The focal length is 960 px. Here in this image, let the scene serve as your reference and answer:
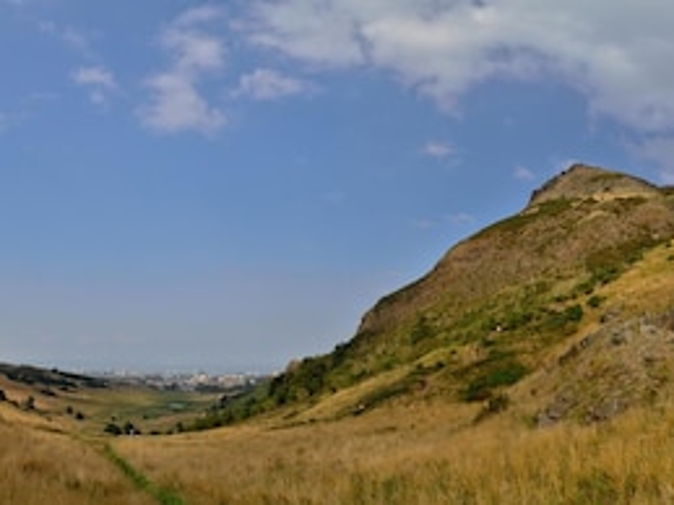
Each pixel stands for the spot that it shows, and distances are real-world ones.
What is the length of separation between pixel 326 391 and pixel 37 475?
49.8 meters

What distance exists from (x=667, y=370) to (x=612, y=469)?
38.2 ft

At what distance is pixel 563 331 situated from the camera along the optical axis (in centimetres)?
5146

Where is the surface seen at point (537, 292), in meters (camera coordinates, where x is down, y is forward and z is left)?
(2.66, 65.39, -13.05)

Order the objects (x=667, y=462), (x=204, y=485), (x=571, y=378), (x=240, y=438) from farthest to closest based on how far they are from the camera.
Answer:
(x=240, y=438)
(x=571, y=378)
(x=204, y=485)
(x=667, y=462)

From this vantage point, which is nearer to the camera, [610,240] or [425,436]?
[425,436]

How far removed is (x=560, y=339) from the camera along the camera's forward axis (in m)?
50.2

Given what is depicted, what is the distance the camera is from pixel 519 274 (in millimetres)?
75977

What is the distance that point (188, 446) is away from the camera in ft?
135

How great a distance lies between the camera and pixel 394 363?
65368mm

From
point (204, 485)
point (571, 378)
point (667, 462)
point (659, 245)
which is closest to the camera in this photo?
point (667, 462)

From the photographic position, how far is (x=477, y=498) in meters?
12.5

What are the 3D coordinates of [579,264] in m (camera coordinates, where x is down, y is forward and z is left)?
(0.83, 70.80, -17.00)

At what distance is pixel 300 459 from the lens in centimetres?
2587

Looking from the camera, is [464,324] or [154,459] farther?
[464,324]

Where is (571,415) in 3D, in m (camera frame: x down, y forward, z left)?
(4.10, 25.12, -5.84)

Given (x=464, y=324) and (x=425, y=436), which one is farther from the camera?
(x=464, y=324)

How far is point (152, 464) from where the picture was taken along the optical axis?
93.2 ft

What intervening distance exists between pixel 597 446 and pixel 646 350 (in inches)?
488

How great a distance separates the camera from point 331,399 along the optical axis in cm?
5878

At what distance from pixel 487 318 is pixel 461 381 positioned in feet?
58.8

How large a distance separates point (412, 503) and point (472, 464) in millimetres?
3628

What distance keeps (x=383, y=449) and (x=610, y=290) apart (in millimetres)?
33964
